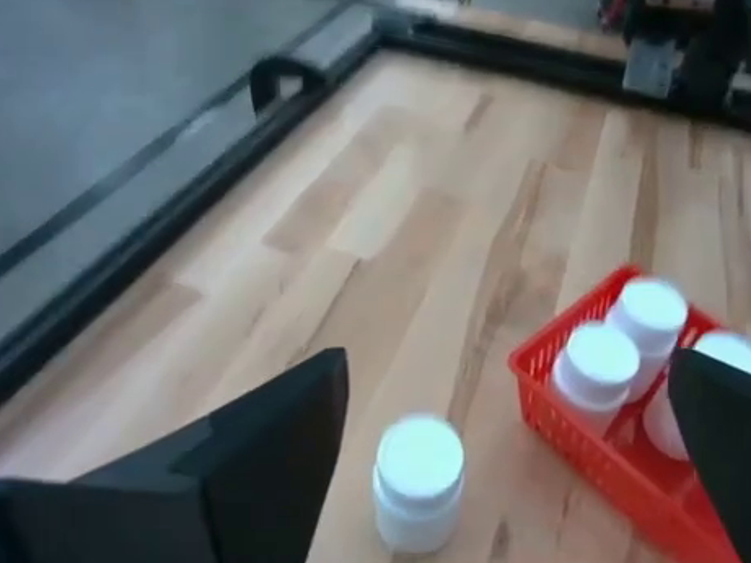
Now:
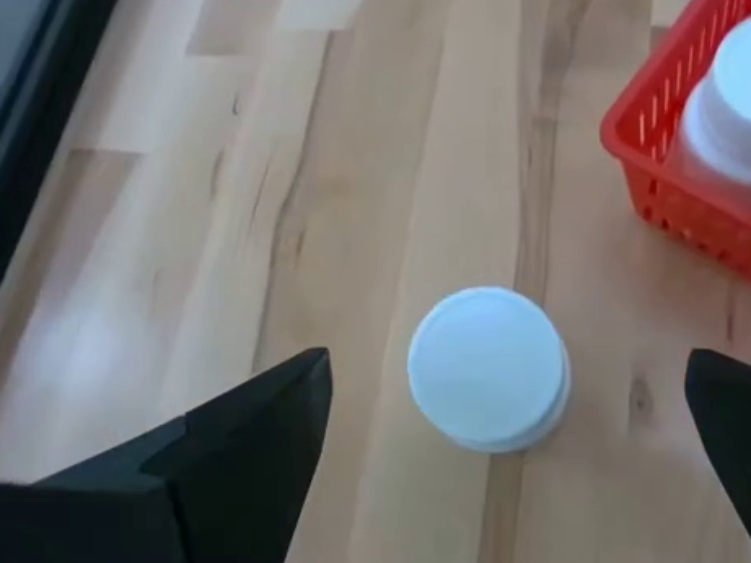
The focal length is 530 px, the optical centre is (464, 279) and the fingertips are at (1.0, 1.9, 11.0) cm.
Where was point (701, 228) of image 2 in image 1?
[555, 430]
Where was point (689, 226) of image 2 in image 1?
[550, 428]
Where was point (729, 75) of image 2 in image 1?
[575, 348]
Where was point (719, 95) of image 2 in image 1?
[569, 356]
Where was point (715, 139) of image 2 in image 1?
[566, 380]
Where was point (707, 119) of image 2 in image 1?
[563, 369]
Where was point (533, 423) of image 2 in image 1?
[441, 492]
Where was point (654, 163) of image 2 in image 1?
[535, 384]
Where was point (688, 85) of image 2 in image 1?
[558, 351]
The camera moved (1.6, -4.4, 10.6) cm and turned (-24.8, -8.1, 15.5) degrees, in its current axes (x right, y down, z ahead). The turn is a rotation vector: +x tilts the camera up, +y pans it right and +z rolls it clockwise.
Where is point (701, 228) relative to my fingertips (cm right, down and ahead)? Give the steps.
Same point in image 1: (555, 430)
Lens distortion: small
Corrected for the turn = (555, 430) rotated by (24.8, 8.1, -15.5) degrees = (639, 159)
Disparity in y = 159 - 228 = -69 px
Pixels from centre = 159 - 279 = -120 px
Depth = (focal length × move down - pixels from centre × move ahead) / disparity = (530 × (-4.4) - (-120) × 10.6) / (-69) = (-2332 - (-1272)) / (-69) = -1060 / (-69) = 15.4 cm
Right of the camera = (x - centre x) × depth / focal length = (701 - 464) × 15.4 / 530 = 6.9 cm
Down from the camera = (y - centre y) × depth / focal length = (228 - 279) × 15.4 / 530 = -1.5 cm
From the fingertips = (right, down, depth) - fingertips = (6.9, -1.5, 15.4) - (1.0, 1.9, 11.0) = (5.9, -3.4, 4.4) cm
Would closing now pinch that exact spot? no
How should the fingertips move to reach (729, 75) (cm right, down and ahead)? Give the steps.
Same point in image 1: (575, 348)
Lens distortion: small
Corrected for the turn = (575, 348) rotated by (24.8, 8.1, -15.5) degrees = (648, 66)
Disparity in x = 648 - 729 = -81 px
Pixels from centre = 648 - 464 = 184 px
Depth = (focal length × move right - pixels from centre × move ahead) / disparity = (530 × 1.6 - 184 × 10.6) / (-81) = (848 - 1950.4) / (-81) = -1102.4 / (-81) = 13.6 cm
Right of the camera = (x - centre x) × depth / focal length = (729 - 464) × 13.6 / 530 = 6.8 cm
Down from the camera = (y - centre y) × depth / focal length = (75 - 279) × 13.6 / 530 = -5.2 cm
From the fingertips = (right, down, depth) - fingertips = (6.8, -5.2, 13.6) - (1.0, 1.9, 11.0) = (5.8, -7.1, 2.6) cm
Would closing now pinch that exact spot? no
